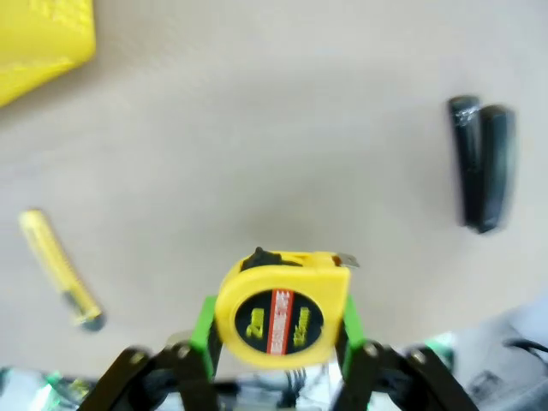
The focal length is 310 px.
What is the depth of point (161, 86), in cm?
21.0
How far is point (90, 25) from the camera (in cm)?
17.1
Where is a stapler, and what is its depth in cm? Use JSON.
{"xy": [481, 163], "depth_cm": 20.2}
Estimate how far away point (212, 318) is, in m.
0.116
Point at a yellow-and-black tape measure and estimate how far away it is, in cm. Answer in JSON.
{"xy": [282, 309], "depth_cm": 11.6}
